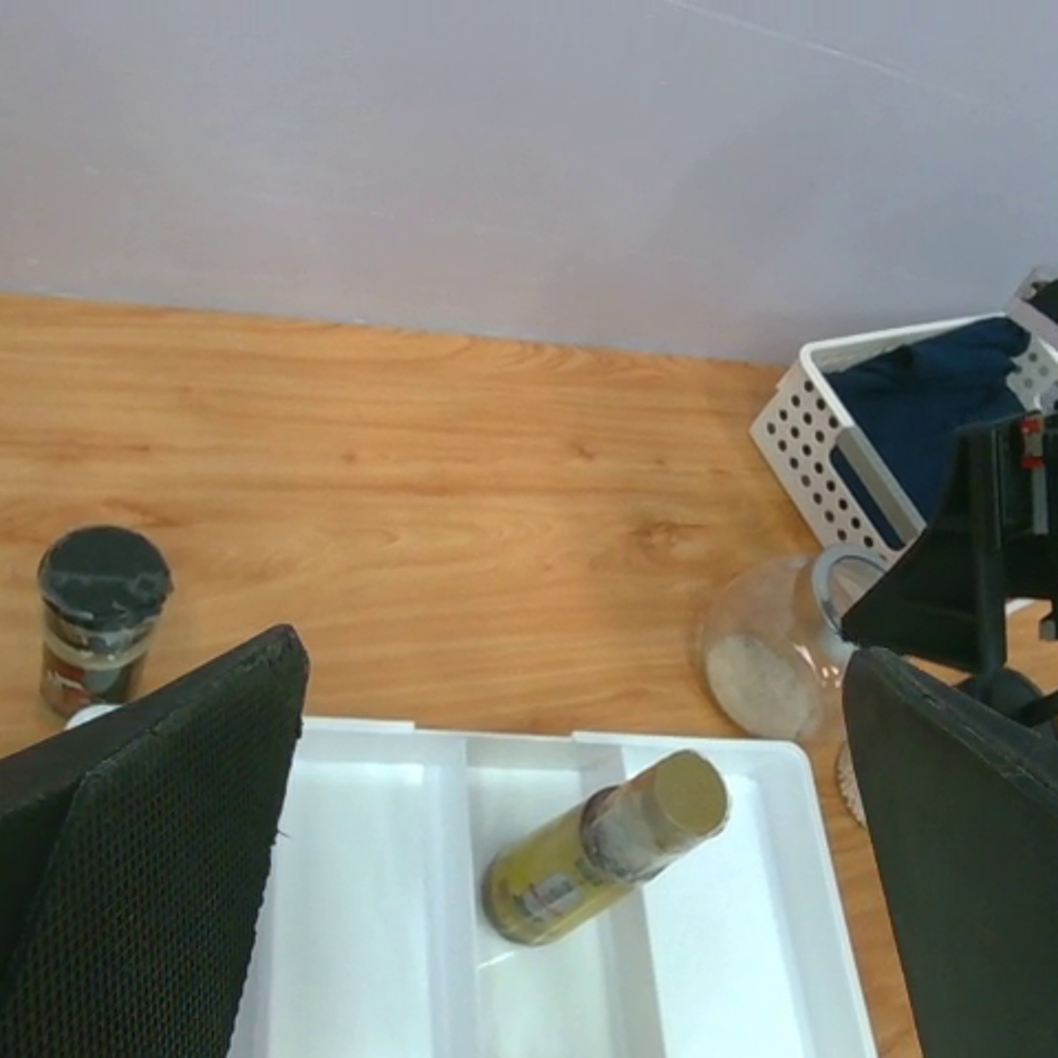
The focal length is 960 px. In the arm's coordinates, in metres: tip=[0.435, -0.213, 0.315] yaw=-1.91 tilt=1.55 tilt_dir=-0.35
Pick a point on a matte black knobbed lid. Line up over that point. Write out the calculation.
Matte black knobbed lid: at (102, 578)
Spot straight below the gripper: (268, 1021)
Gap right in the picture ≈ -0.096 m
Gap up in the picture ≈ 0.107 m
Picture right, in the arm's axes = (cos(yaw), sin(yaw)) = (cos(-1.91), sin(-1.91)) = (-0.333, -0.943)
Picture up, in the arm's axes = (-sin(yaw), cos(yaw)) = (0.943, -0.333)
Move = gap right · picture right + gap up · picture up = -0.096 · (-0.333, -0.943) + 0.107 · (0.943, -0.333) = (0.133, 0.055) m
Goal = tip + move = (0.435, -0.213) + (0.133, 0.055) = (0.568, -0.158) m
Distance to move = √(0.133² + 0.055²) = 0.144 m
Lined up before moving (within 0.02 m)? 0.144 ≥ 0.02, so no
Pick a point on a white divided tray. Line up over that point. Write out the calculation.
White divided tray: at (706, 975)
Spot straight below the gripper: (268, 1021)
Gap right in the picture ≈ 0.197 m
Gap up in the picture ≈ 0.040 m
Picture right, in the arm's axes = (cos(yaw), sin(yaw)) = (cos(-1.91), sin(-1.91)) = (-0.333, -0.943)
Picture up, in the arm's axes = (-sin(yaw), cos(yaw)) = (0.943, -0.333)
Move = gap right · picture right + gap up · picture up = 0.197 · (-0.333, -0.943) + 0.040 · (0.943, -0.333) = (-0.028, -0.199) m
Goal = tip + move = (0.435, -0.213) + (-0.028, -0.199) = (0.407, -0.412) m
Distance to move = √((-0.028)² + (-0.199)²) = 0.201 m
Lined up before moving (within 0.02 m)? 0.201 ≥ 0.02, so no
